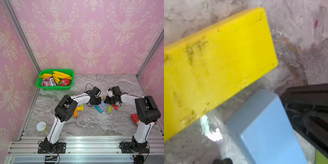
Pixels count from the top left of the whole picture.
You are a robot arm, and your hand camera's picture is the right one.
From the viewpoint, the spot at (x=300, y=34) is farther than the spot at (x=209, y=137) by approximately 2.6 centimeters.
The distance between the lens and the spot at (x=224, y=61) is 7.4 centimeters.
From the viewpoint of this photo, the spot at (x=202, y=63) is 6.9 centimeters away.
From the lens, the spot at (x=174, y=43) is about 6.8 centimeters away.
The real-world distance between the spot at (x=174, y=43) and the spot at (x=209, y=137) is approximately 4.9 centimeters.
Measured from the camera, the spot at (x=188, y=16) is 7.6 centimeters away.
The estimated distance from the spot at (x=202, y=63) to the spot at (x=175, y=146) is 4.1 centimeters.
